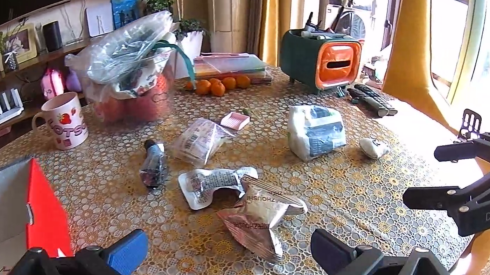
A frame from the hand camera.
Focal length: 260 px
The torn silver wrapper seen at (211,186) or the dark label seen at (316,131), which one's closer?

The torn silver wrapper.

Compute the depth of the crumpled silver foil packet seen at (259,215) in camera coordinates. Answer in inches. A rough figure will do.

11 inches.

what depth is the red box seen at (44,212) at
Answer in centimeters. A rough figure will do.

24 centimeters.

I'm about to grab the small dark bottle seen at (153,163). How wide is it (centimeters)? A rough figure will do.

3 centimeters.

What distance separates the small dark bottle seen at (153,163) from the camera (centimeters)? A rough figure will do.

35 centimeters.

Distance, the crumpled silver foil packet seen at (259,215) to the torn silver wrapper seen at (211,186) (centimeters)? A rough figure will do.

10 centimeters.

